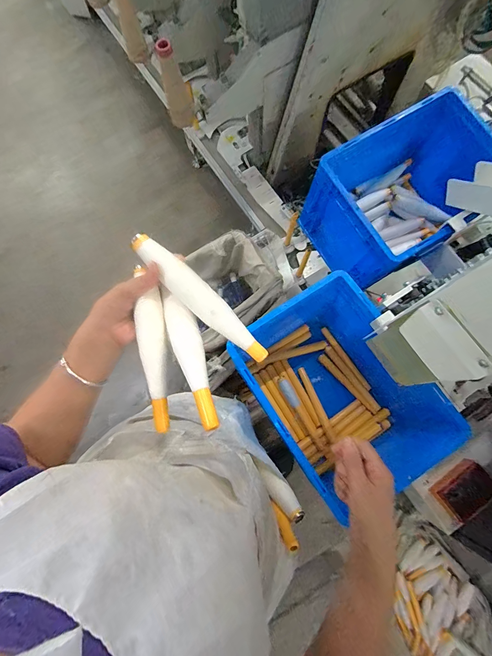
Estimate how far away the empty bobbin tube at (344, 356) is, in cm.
86.1
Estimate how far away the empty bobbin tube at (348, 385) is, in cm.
85.6
